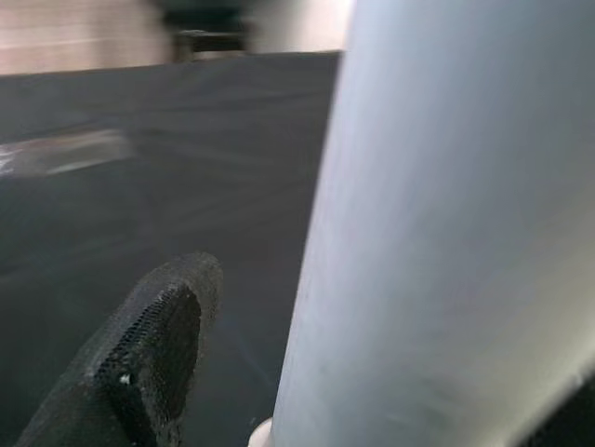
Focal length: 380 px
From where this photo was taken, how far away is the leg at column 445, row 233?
0.054 m
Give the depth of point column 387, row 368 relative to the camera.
0.064 m
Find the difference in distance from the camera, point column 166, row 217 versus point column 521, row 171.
0.264 m
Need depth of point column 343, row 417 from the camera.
0.070 m
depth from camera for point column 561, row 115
0.056 m
